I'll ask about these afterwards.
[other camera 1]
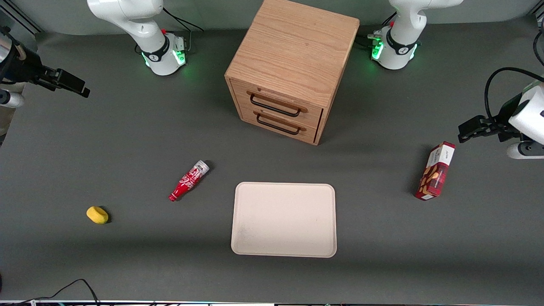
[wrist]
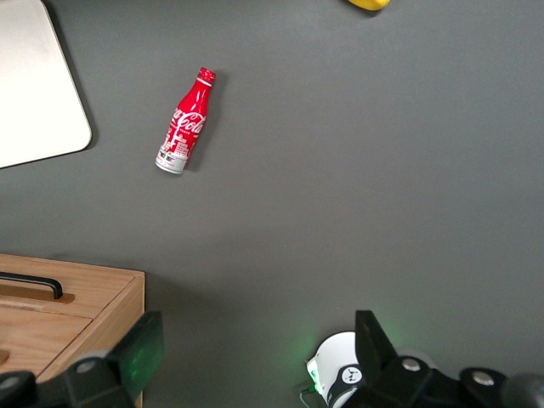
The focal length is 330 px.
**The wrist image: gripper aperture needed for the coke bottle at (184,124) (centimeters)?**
The true width of the coke bottle at (184,124) is 5.2 cm.

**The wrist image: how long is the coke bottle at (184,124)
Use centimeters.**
Lengthwise, the coke bottle at (184,124) comes in at around 19.0 cm.

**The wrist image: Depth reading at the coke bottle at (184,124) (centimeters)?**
The distance from the camera to the coke bottle at (184,124) is 55.4 cm.

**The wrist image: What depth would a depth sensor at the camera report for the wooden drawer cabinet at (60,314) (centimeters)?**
From the look of it, the wooden drawer cabinet at (60,314) is 52.4 cm from the camera.

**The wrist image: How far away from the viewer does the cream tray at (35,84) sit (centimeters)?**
Measured from the camera, the cream tray at (35,84) is 58.7 cm away.

